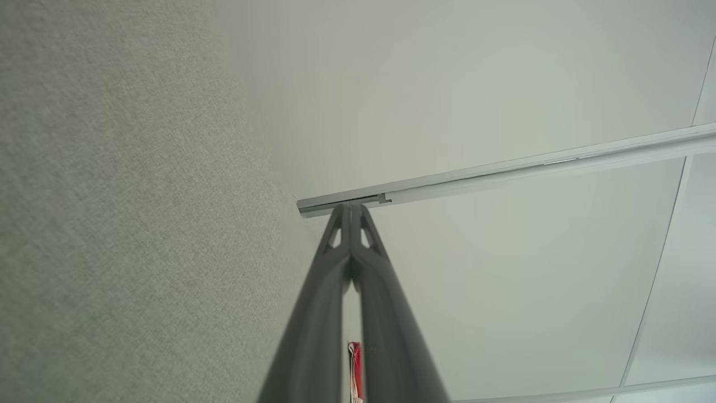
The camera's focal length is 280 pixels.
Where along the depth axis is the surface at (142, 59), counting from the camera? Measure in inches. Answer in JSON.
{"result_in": 7.9}

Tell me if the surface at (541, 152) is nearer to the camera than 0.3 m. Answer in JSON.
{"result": false}

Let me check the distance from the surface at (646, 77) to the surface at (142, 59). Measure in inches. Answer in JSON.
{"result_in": 35.5}

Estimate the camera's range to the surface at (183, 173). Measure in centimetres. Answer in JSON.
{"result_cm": 21.6}

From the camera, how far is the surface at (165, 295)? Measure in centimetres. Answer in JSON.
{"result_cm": 18.1}

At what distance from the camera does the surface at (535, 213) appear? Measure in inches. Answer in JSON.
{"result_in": 29.2}

